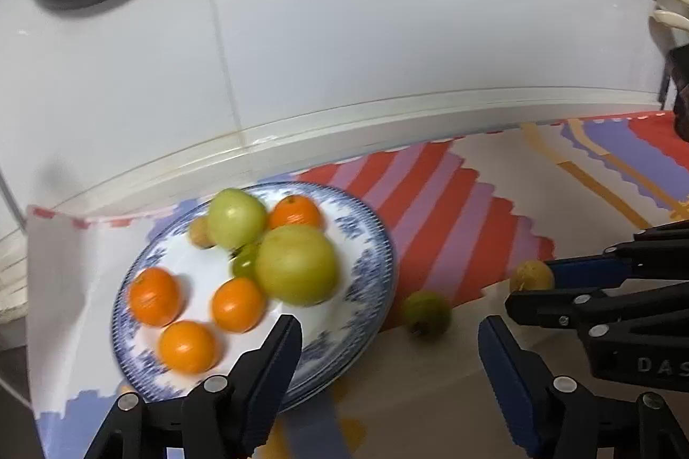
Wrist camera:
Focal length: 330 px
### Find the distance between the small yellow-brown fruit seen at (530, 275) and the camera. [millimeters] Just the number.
159

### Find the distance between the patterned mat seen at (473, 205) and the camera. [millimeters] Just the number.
268

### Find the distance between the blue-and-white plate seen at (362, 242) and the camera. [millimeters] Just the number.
224

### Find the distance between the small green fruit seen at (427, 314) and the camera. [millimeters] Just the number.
164

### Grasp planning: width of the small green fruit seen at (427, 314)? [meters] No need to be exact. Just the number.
0.03

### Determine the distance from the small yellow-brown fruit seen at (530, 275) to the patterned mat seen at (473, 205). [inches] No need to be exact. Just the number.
5

